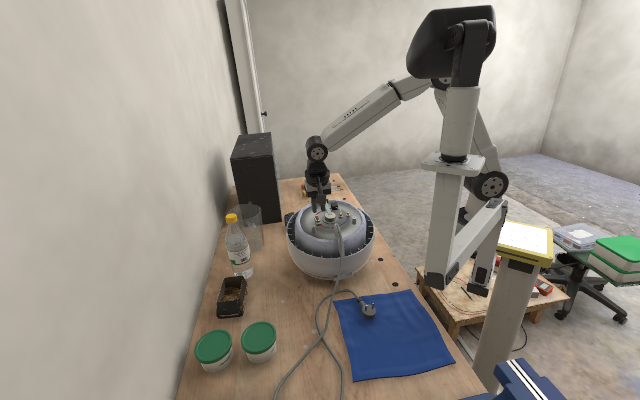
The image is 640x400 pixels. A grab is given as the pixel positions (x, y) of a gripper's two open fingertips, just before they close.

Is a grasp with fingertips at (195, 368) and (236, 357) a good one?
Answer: Yes

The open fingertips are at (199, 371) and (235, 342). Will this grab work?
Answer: Yes

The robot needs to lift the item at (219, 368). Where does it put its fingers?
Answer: [[195, 361], [236, 349]]

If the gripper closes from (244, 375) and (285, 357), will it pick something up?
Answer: No

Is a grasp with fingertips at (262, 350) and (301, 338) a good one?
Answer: No

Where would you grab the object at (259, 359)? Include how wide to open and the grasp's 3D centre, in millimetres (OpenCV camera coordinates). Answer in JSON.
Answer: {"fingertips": [[241, 352], [279, 338]], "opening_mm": 90, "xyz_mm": [-138, 338, 656]}

